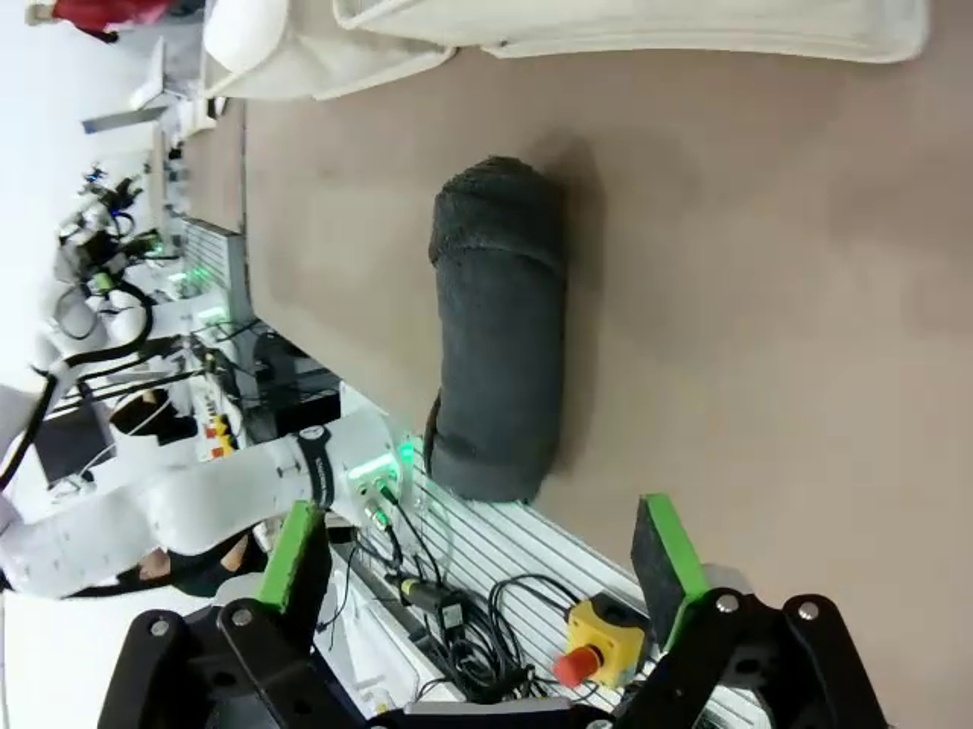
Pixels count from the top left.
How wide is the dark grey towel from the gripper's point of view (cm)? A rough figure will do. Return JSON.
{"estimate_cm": 7}

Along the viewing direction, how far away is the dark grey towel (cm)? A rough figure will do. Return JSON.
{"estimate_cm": 28}

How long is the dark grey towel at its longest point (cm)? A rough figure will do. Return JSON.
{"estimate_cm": 20}

